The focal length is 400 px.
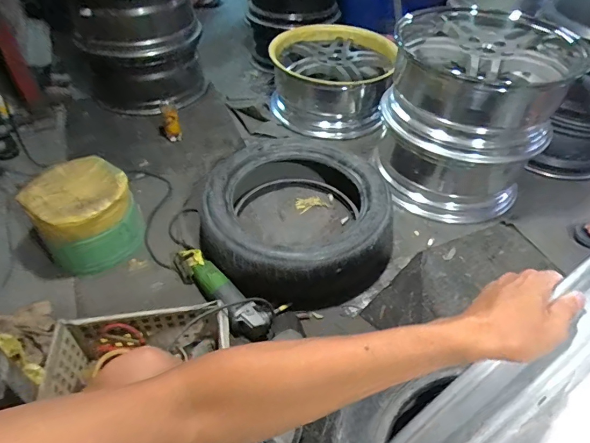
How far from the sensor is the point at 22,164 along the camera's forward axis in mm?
1373

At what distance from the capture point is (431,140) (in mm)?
1178

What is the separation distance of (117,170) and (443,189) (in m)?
0.941

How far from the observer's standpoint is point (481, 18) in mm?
1186

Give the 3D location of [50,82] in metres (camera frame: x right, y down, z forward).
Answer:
(-1.039, -0.590, 1.707)

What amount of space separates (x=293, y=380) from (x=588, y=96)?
1375 millimetres

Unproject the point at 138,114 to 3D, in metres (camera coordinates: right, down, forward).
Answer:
(-0.628, -0.428, 1.613)

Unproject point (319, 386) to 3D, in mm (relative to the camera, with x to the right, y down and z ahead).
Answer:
(20, 133, 324)

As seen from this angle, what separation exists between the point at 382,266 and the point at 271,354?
777 millimetres

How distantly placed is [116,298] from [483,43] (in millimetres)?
1226

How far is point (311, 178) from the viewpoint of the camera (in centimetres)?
129.6

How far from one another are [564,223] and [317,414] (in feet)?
3.954

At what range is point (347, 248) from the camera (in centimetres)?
93.8

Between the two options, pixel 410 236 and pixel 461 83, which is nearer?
pixel 461 83

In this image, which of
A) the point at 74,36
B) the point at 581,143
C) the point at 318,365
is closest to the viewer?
the point at 318,365

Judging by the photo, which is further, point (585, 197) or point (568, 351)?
point (585, 197)

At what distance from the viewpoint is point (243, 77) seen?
193.0 cm

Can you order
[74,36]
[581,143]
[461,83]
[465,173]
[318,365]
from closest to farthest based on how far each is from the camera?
[318,365]
[461,83]
[465,173]
[581,143]
[74,36]

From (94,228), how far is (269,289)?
0.455 meters

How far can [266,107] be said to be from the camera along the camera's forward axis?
1.664 metres

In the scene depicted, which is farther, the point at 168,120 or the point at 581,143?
the point at 168,120

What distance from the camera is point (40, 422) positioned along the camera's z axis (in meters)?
0.244

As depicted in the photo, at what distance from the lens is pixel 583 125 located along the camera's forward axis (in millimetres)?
1268
